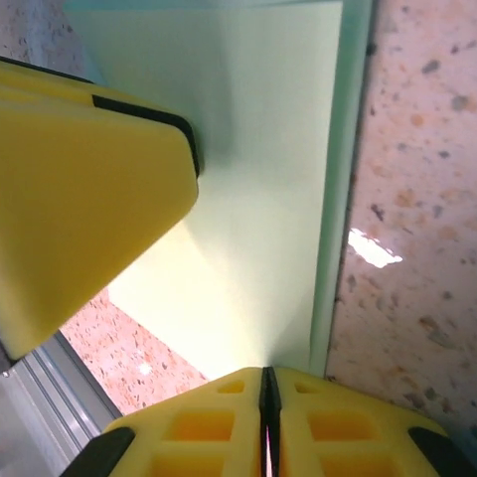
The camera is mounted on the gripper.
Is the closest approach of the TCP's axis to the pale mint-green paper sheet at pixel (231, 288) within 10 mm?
No
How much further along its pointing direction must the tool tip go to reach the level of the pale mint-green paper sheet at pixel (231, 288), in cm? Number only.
1.2
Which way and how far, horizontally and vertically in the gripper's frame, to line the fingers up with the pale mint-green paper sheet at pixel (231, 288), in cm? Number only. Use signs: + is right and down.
(-1.0, -2.0)
